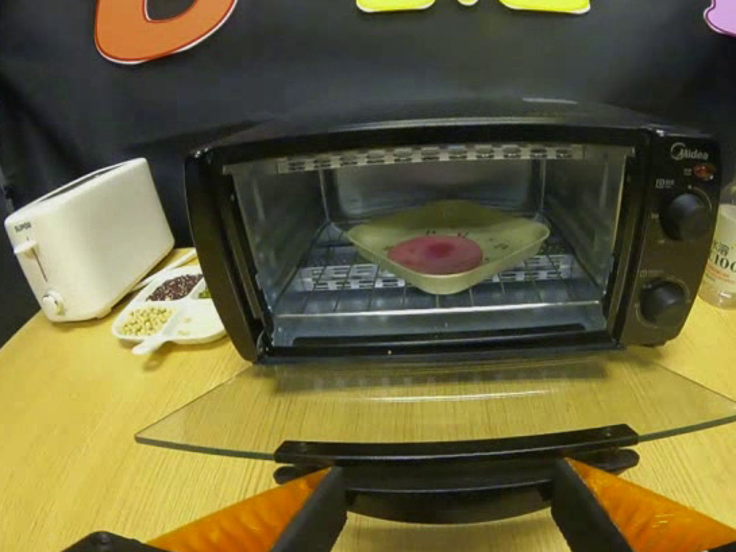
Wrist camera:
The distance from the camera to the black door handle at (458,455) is 14.0cm.
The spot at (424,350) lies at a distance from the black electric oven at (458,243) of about 11.2cm.
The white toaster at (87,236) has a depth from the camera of 40.8cm.
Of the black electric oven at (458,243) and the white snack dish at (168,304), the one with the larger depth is the white snack dish.
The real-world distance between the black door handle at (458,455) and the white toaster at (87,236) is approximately 45.8cm.
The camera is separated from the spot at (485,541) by 17.5cm.
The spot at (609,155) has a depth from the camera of 21.0cm.
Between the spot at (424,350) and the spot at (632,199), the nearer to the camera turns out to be the spot at (632,199).
